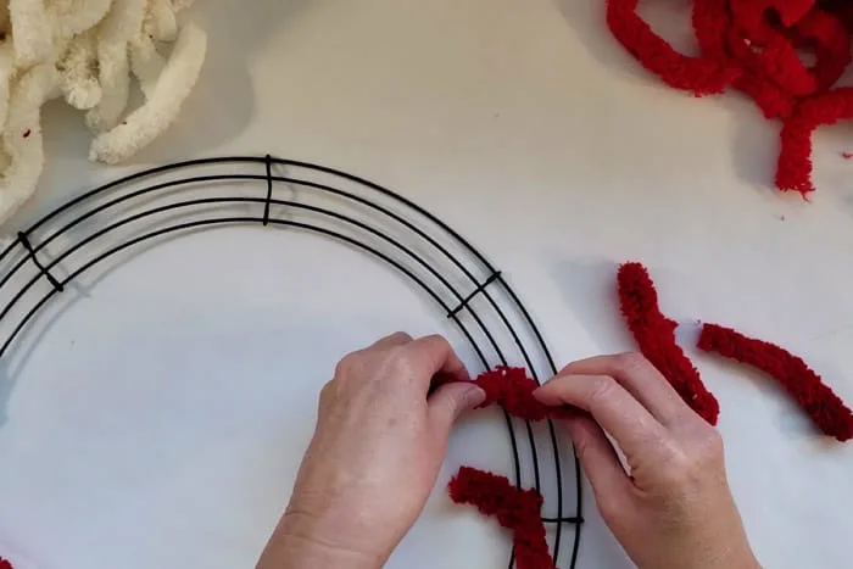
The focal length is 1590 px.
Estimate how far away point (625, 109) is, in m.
0.84
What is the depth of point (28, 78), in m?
0.79
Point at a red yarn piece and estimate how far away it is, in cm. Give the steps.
Position in the image: (662, 339)
Edge pixels: (619, 267), (712, 424)
Apparent size = √((712 − 619)² + (424 − 267)²) = 182 px
True size ≈ 9.2 cm
Distance = focal length × true size ÷ apparent size = 1590 × 9.2 ÷ 182 = 80.4 cm
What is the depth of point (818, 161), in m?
0.84
